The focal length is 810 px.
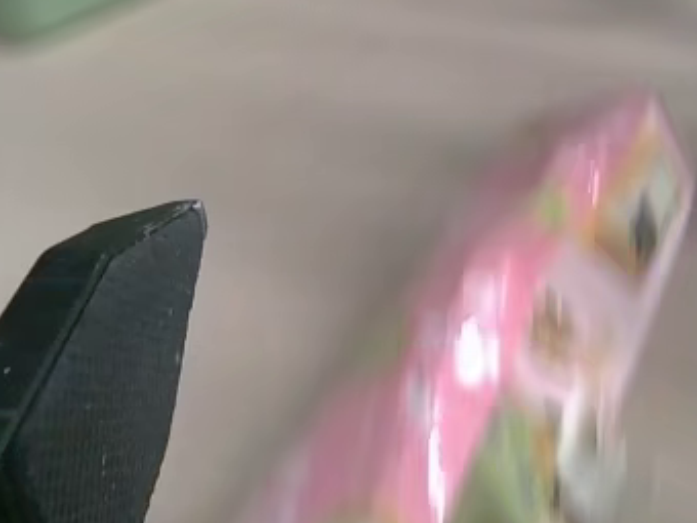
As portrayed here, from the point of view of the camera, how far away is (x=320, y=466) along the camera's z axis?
158mm

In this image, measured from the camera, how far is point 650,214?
23.8 cm

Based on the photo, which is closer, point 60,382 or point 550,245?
point 60,382

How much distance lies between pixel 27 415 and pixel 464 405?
0.116 m

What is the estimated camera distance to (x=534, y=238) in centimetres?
20.1

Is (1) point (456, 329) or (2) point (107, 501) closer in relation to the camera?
(2) point (107, 501)

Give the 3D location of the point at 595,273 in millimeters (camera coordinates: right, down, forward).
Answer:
(66, 3, 213)

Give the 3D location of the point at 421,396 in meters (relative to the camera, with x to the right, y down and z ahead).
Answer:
(0.015, 0.027, 0.164)

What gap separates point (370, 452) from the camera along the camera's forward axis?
15.6 centimetres

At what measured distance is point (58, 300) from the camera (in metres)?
0.073

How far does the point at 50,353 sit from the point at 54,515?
0.013 m

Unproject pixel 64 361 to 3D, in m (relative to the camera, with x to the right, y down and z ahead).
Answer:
(-0.023, 0.008, 0.068)

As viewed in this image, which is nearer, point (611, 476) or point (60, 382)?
point (60, 382)

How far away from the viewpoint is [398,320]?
0.602 feet

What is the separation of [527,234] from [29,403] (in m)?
0.154

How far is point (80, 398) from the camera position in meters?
0.071

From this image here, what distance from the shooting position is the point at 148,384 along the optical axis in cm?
8.6

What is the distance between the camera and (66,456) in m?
0.069

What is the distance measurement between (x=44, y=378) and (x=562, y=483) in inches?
5.71

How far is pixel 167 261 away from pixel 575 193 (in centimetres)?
15.1
